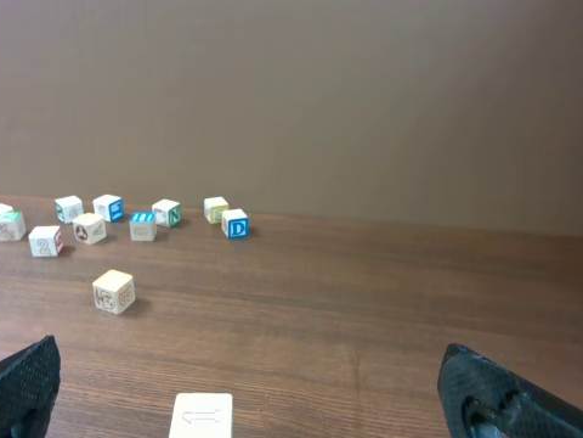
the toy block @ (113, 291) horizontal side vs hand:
left
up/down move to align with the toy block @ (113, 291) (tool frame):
down 15.6 centimeters
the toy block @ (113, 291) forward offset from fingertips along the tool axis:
25.1 centimeters
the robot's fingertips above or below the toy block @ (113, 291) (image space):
below
